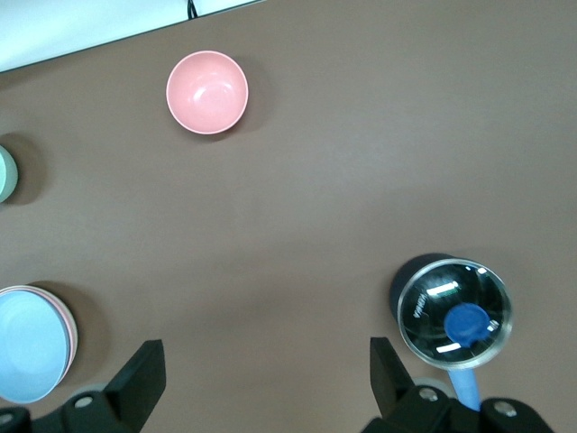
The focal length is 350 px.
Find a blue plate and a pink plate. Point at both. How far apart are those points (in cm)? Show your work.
Blue plate: at (34, 343), depth: about 62.9 cm
Pink plate: at (207, 87), depth: about 61.8 cm
Difference in the image plane: about 55.9 cm
Depth difference = 62.9 - 61.8 = 1.1 cm
Total distance = sqrt(difference in the image plane^2 + depth difference^2) = sqrt(55.9^2 + 1.1^2) = 55.9 cm
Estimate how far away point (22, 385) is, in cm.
62.4
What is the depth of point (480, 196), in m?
0.603
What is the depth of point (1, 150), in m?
0.621
